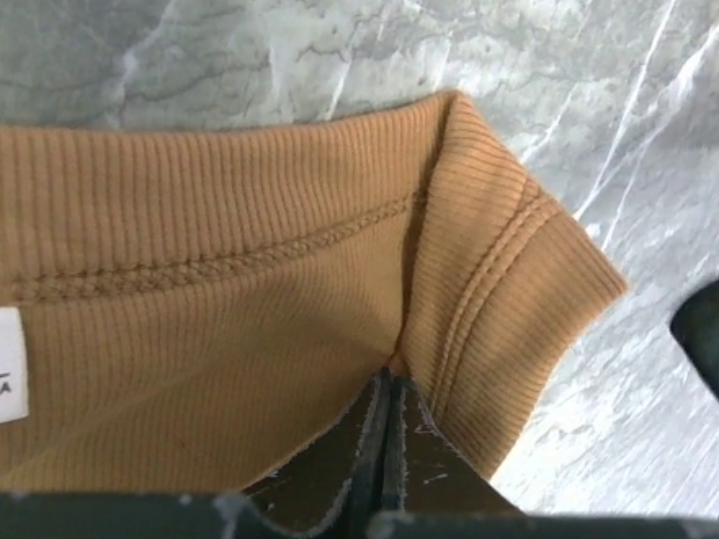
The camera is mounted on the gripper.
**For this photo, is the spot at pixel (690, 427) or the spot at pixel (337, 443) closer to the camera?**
spot at pixel (337, 443)

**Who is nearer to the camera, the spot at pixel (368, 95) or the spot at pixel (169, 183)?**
spot at pixel (169, 183)

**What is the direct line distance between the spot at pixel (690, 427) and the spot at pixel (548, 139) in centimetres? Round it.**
29

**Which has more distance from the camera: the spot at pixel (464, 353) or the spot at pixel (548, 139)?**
spot at pixel (548, 139)

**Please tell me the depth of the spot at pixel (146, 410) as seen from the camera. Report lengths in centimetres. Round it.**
11

